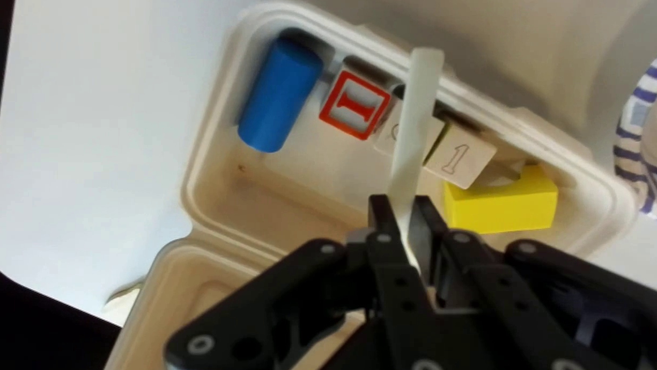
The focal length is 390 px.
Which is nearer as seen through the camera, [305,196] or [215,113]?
[215,113]

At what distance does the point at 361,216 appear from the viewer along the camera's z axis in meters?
0.291

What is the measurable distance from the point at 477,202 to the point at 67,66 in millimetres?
272

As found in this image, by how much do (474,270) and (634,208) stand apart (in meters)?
0.170

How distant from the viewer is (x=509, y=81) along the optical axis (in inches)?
9.13

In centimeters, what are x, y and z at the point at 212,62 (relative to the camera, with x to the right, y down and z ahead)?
(-7.2, -7.6, 24.3)

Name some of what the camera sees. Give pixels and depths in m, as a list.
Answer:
- rectangular yellow block [501, 204]: 0.237 m
- blue cylinder [280, 95]: 0.218 m
- slim white spoon [417, 106]: 0.153 m

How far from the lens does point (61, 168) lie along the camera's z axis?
11.77 inches

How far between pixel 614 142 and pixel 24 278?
485 mm

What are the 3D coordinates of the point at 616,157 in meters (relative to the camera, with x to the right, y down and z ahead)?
(0.157, -0.015, 0.215)

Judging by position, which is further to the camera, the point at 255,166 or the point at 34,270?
the point at 34,270

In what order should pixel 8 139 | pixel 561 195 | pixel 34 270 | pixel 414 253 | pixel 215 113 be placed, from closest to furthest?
pixel 414 253, pixel 215 113, pixel 561 195, pixel 8 139, pixel 34 270

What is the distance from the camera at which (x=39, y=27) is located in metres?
0.241

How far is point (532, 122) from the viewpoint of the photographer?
7.59 inches

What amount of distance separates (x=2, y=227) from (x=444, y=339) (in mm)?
402

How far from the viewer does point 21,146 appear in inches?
11.46

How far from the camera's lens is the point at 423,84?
14.9 cm

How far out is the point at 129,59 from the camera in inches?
9.73
